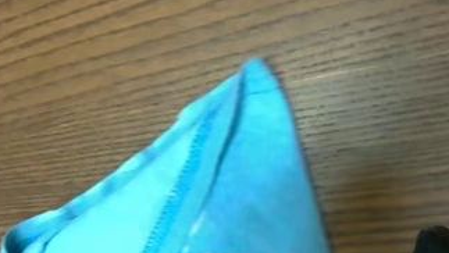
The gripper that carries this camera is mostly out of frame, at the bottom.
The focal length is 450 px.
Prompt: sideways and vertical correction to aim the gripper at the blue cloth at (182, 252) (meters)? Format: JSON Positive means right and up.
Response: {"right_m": -0.009, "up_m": -0.084}

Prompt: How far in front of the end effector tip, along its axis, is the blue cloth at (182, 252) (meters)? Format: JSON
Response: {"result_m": 0.083}

